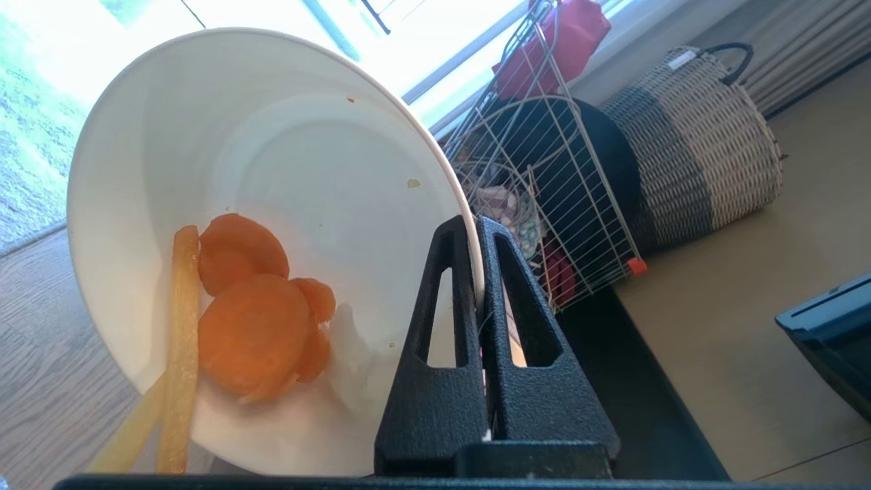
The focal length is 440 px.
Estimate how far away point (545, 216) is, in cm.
87.9
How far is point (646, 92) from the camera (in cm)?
89.0
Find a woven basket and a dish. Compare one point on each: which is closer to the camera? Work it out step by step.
Woven basket: pixel (693, 149), depth ≈ 83.1 cm
Dish: pixel (271, 136), depth ≈ 16.0 cm
Depths: 16.0 < 83.1
Closer to the camera: dish
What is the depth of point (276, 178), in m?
0.171
